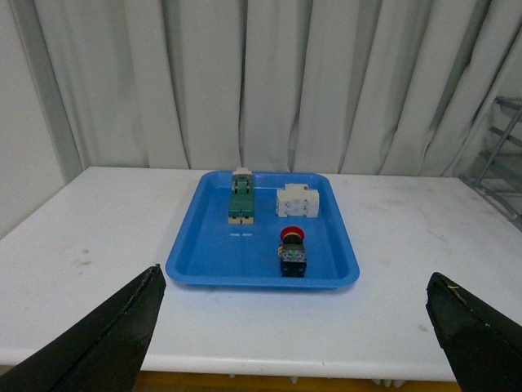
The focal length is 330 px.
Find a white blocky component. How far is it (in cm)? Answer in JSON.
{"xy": [298, 200], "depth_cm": 58.1}
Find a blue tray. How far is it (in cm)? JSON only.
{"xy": [214, 252], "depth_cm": 51.0}
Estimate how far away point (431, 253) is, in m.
0.518
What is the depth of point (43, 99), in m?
0.622
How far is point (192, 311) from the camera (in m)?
0.410
